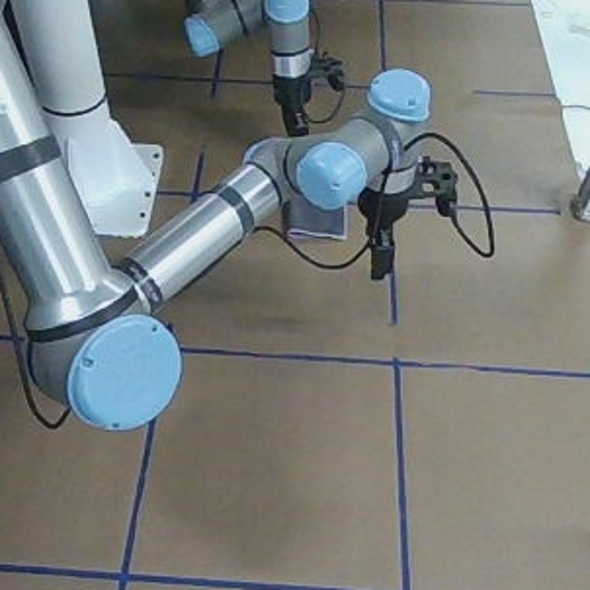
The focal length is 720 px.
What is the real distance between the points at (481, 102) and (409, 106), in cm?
91.8
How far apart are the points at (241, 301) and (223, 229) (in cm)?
40.6
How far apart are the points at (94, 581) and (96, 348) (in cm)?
48.3
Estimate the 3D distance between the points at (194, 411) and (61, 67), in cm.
61.2
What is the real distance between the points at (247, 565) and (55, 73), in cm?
85.9
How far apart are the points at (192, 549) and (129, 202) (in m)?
0.740
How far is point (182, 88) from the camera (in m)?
1.693
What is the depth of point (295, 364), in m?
1.233
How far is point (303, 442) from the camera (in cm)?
114.8
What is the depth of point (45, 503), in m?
1.087
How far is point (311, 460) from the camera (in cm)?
113.1
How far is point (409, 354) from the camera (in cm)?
125.1
